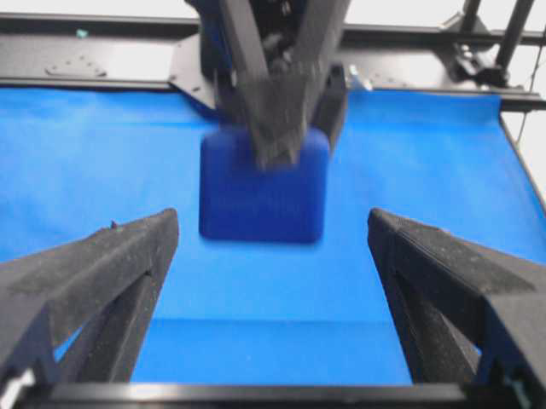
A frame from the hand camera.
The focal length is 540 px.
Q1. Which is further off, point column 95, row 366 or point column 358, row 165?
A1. point column 358, row 165

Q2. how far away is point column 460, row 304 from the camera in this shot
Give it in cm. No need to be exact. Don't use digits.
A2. ten centimetres

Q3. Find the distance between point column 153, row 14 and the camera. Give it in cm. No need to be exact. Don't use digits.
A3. eighty centimetres

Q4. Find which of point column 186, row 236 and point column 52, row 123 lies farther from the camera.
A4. point column 52, row 123

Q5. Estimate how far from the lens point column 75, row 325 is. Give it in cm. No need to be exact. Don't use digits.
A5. ten centimetres

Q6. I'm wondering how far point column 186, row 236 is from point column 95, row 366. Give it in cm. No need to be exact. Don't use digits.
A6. thirty-nine centimetres

